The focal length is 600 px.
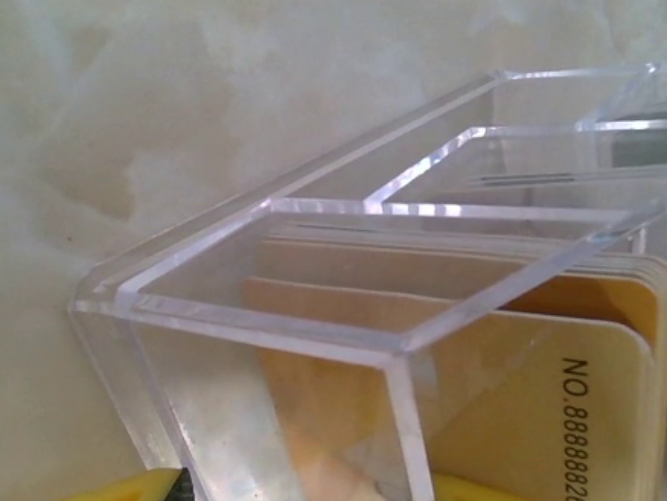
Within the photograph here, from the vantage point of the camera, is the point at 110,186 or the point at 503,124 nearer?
the point at 110,186

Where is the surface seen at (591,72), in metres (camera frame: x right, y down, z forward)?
(0.060, -0.041, 0.145)

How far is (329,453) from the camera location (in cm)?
9.9

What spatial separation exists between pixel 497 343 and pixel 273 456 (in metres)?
0.058

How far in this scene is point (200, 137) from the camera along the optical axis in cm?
8.8

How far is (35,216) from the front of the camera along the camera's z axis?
0.076 meters

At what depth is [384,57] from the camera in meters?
0.108

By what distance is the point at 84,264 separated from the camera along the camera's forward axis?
0.266 ft

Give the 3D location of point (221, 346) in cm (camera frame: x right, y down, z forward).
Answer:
(-1.9, 1.6, 9.9)

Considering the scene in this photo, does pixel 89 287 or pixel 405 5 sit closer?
pixel 89 287

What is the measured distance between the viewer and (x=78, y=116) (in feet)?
0.251

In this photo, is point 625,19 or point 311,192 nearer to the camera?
point 311,192

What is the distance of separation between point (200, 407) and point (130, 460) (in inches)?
0.55

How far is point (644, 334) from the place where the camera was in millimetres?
66

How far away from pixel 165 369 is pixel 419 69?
70 mm

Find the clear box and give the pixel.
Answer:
(273,428)

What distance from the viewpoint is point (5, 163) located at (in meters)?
0.072
